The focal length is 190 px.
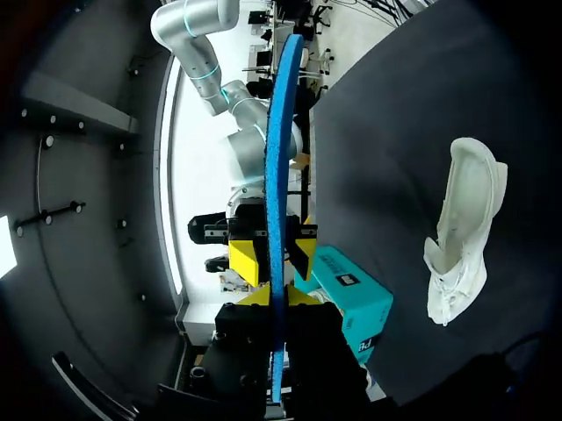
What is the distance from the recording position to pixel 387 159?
1.285 feet

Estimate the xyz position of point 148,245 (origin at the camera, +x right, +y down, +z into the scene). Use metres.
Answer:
(-2.273, 0.521, 2.626)

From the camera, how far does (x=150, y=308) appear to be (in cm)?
270.2

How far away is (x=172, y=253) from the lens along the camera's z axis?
9.238 feet

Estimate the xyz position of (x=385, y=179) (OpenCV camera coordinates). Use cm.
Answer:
(26.9, -9.1, 40.8)

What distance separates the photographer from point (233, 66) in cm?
259.1

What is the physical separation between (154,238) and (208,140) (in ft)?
6.305

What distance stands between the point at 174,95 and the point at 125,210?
7.259 ft

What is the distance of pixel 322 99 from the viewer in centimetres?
71.9

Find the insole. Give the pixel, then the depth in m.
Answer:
[280,132], 0.065 m

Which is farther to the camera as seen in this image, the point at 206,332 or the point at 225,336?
the point at 206,332

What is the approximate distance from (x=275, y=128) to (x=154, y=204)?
319.9 cm

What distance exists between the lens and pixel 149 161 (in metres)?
2.424

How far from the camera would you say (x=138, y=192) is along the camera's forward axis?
2.450 meters

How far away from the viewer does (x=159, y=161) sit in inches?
96.01

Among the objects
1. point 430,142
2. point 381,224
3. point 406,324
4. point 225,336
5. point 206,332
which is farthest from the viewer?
point 206,332

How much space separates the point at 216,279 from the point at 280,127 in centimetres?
374.4

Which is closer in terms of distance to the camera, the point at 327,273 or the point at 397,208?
the point at 397,208
